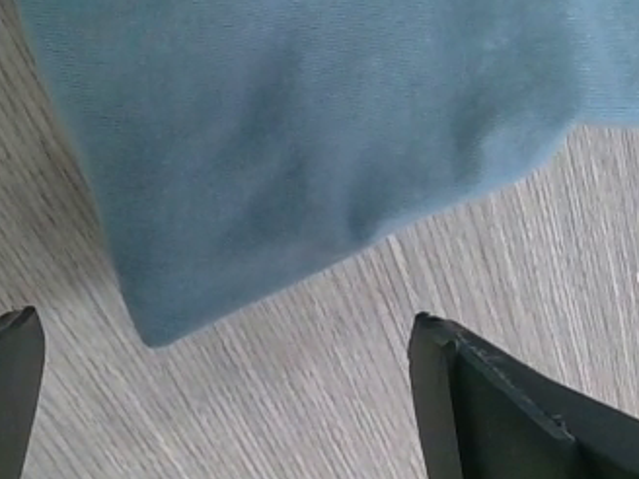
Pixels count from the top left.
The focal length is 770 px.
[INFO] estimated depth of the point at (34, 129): 15.5 cm.
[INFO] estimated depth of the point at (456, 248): 23.2 cm.
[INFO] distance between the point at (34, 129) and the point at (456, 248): 12.9 cm.
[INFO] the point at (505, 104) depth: 17.1 cm.
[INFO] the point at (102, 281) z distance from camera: 17.5 cm.
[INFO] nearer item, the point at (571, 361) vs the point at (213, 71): The point at (213, 71).
